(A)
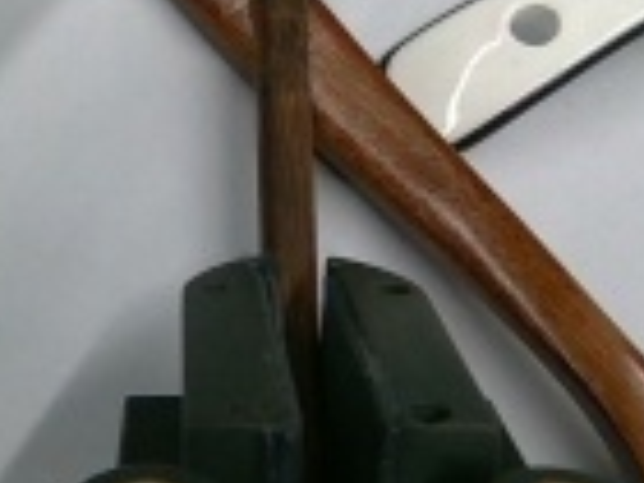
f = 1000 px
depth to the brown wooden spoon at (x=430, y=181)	121mm.
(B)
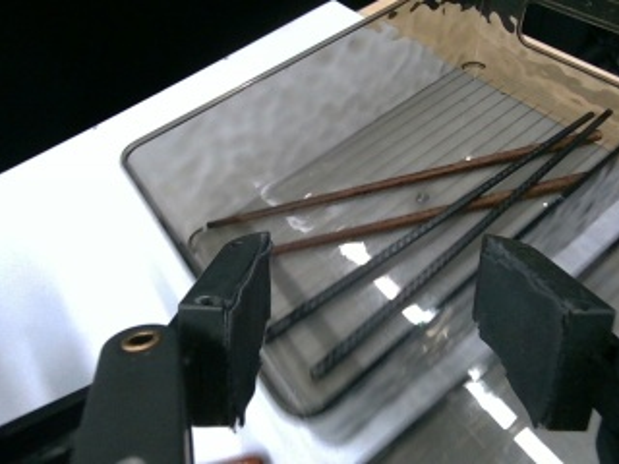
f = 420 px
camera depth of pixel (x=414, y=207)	249mm.
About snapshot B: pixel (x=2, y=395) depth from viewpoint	230mm.
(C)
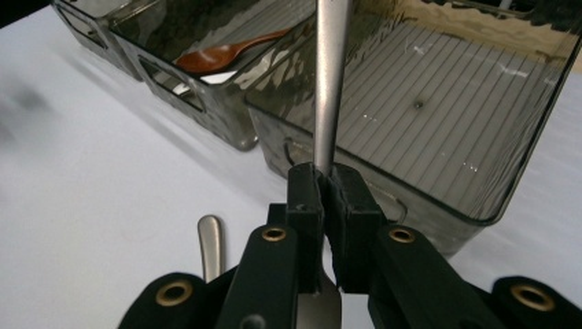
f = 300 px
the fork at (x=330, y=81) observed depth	83mm.
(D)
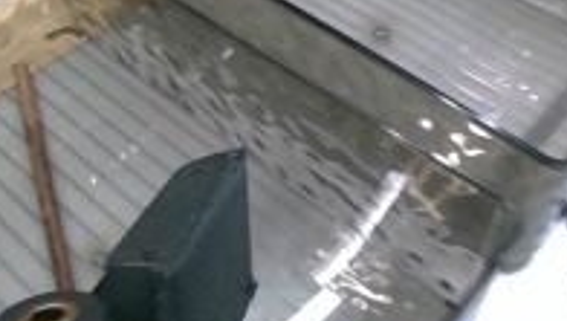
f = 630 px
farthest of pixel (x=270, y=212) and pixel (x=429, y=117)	Pixel (x=270, y=212).
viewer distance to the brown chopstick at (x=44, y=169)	285mm.
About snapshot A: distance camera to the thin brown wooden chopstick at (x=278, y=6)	131mm.
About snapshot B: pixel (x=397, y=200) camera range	254mm.
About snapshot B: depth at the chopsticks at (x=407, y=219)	241mm.
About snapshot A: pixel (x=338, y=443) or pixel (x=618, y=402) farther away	Pixel (x=618, y=402).
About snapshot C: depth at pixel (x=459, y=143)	241mm.
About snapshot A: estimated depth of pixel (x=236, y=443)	74mm.
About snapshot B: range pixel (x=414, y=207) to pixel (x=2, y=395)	247mm.
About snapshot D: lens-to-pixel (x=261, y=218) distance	265mm.
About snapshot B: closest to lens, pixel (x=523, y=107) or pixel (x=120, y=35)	Pixel (x=523, y=107).
